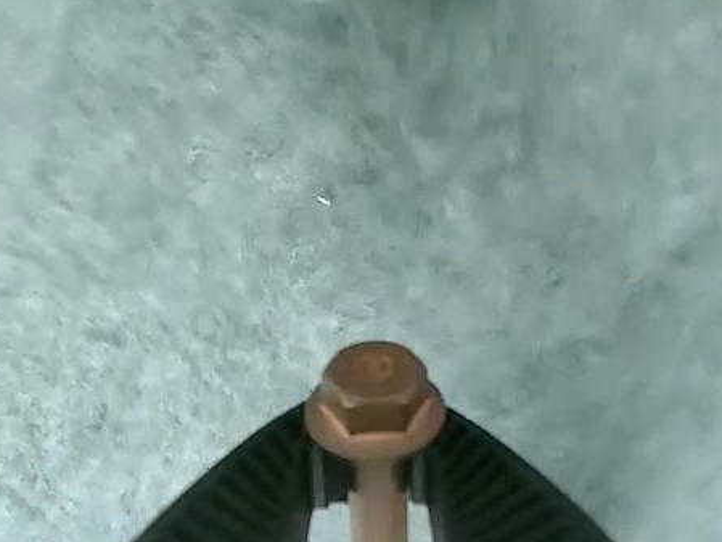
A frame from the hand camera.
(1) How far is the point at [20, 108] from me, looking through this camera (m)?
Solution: 0.209 meters or so.
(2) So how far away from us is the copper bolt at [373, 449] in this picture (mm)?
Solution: Depth: 111 millimeters.
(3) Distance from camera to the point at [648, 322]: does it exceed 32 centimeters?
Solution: no
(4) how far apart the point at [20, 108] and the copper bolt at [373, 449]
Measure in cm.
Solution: Looks like 15.4 centimeters.
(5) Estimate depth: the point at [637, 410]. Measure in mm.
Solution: About 222 millimeters from the camera.
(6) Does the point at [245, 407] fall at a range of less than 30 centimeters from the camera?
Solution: yes
